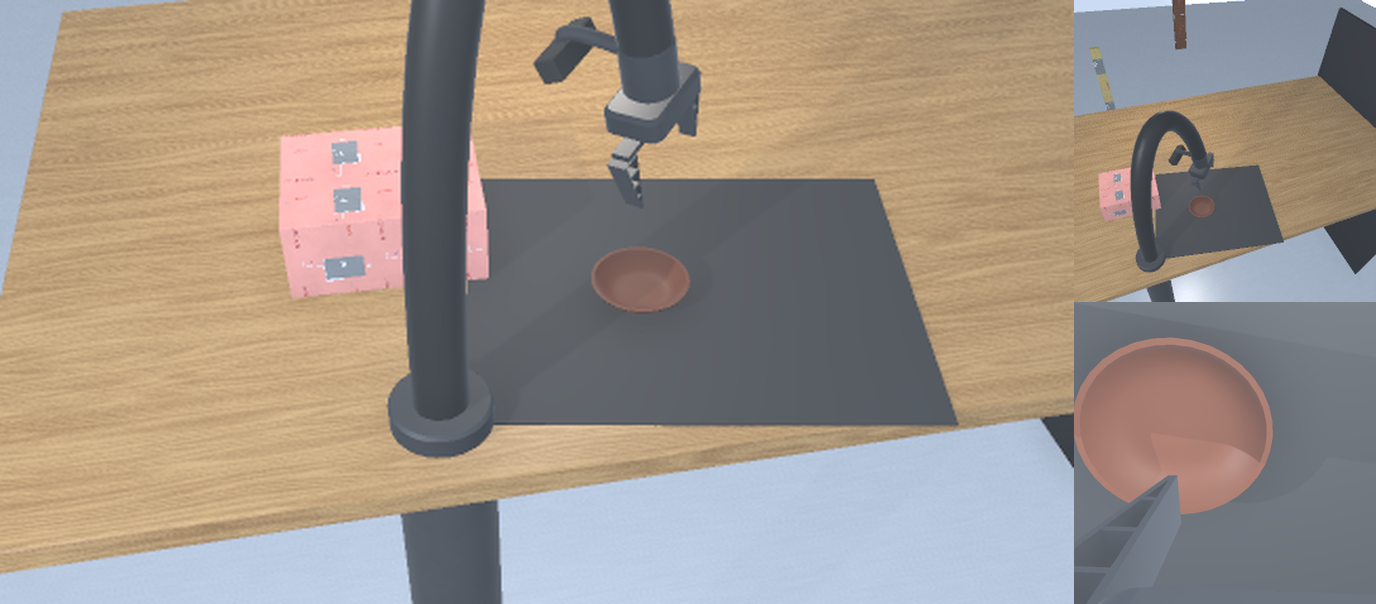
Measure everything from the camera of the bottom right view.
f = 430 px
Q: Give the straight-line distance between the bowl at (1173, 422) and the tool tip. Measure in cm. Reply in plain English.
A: Distance is 11.8 cm.
